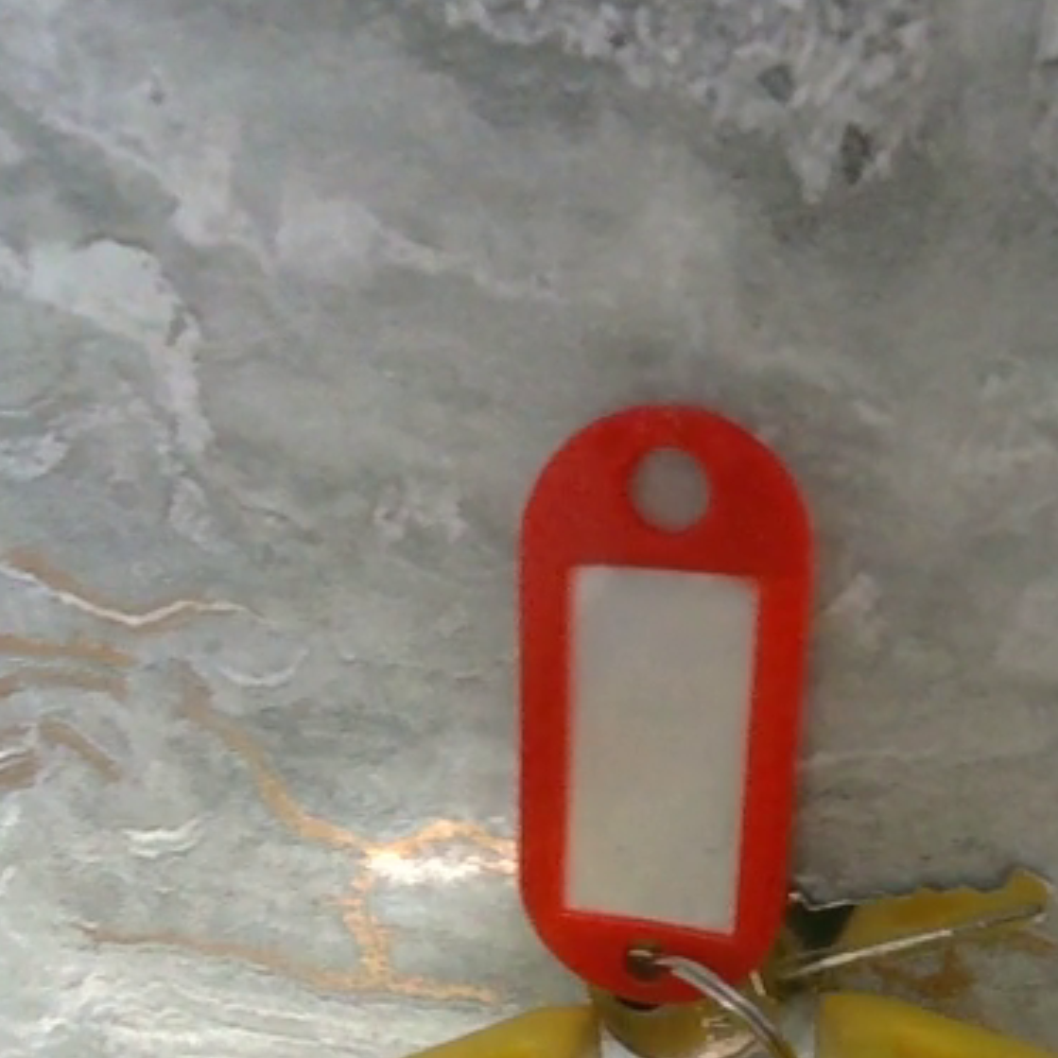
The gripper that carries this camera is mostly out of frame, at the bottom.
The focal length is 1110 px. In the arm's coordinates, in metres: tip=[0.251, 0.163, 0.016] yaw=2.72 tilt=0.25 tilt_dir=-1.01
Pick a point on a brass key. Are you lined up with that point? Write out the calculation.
Brass key: at (928, 923)
Spot straight below the gripper: (711, 1053)
Gap right in the image ≈ 0.017 m
Gap up in the image ≈ 0.013 m
Image right, in the arm's axes = (cos(yaw), sin(yaw)) = (cos(2.72), sin(2.72)) = (-0.912, 0.409)
Image up, in the arm's axes = (-sin(yaw), cos(yaw)) = (-0.409, -0.912)
Move = gap right × image right + gap up × image up = 0.017 × (-0.912, 0.409) + 0.013 × (-0.409, -0.912) = (-0.021, -0.005) m
Goal = tip + move = (0.251, 0.163) + (-0.021, -0.005) = (0.230, 0.158) m
Length of the move = √((-0.021)² + (-0.005)²) = 0.022 m
Lined up (within 0.02 m)? 0.022 ≥ 0.02, so no
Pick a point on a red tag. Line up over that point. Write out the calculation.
Red tag: at (659, 707)
Spot straight below the gripper: (711, 1053)
Gap right in the image ≈ -0.004 m
Gap up in the image ≈ 0.031 m
Image right, in the arm's axes = (cos(yaw), sin(yaw)) = (cos(2.72), sin(2.72)) = (-0.912, 0.409)
Image up, in the arm's axes = (-sin(yaw), cos(yaw)) = (-0.409, -0.912)
Move = gap right × image right + gap up × image up = -0.004 × (-0.912, 0.409) + 0.031 × (-0.409, -0.912) = (-0.009, -0.030) m
Goal = tip + move = (0.251, 0.163) + (-0.009, -0.030) = (0.242, 0.133) m
Length of the move = √((-0.009)² + (-0.030)²) = 0.031 m
Lined up to begin with (within 0.02 m)? 0.031 ≥ 0.02, so no
